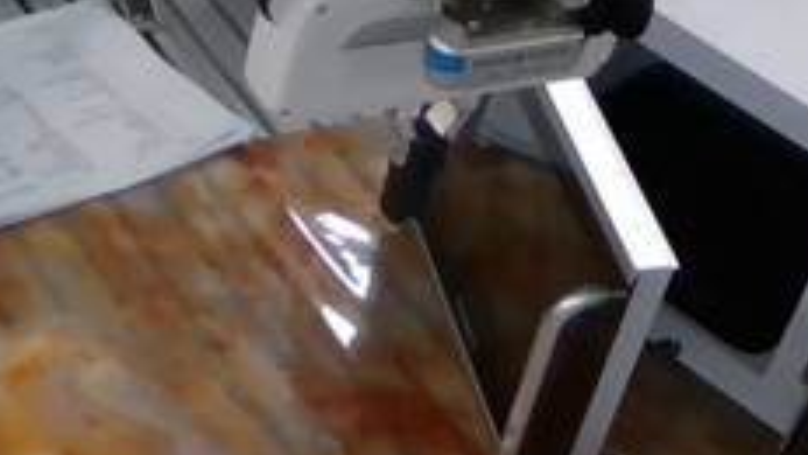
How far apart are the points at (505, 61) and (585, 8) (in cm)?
5.0
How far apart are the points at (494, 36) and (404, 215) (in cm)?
12.0
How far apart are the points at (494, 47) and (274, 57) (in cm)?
12.0
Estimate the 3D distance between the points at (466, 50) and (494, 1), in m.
0.04
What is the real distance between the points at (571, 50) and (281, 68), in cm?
17.1
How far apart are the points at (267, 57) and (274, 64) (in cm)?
0.7
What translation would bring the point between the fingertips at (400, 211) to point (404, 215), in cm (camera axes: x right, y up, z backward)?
0.3, -0.3, 1.1
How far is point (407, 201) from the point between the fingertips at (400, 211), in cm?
1.9
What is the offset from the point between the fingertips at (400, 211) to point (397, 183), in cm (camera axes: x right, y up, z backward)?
0.0, 1.2, 2.4
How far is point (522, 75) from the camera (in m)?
0.83
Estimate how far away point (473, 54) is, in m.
0.80
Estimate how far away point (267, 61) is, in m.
0.74
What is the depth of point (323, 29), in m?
0.73
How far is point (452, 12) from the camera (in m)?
0.76
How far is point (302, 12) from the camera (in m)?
0.72
